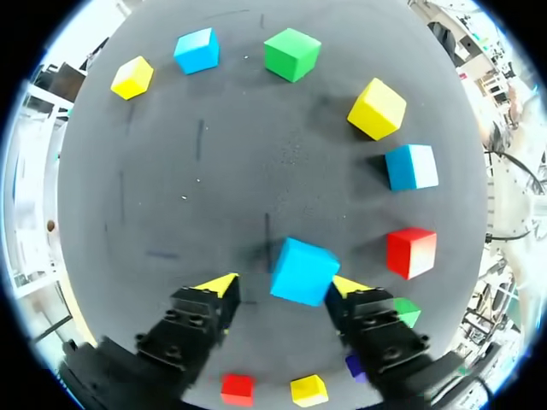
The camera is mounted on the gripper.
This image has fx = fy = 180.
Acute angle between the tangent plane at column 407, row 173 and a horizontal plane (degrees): 90 degrees
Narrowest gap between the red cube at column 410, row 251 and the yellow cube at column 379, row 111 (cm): 7 centimetres
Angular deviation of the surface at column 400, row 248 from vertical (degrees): 0 degrees
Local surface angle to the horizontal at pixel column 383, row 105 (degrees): 3 degrees
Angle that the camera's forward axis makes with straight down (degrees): 1 degree
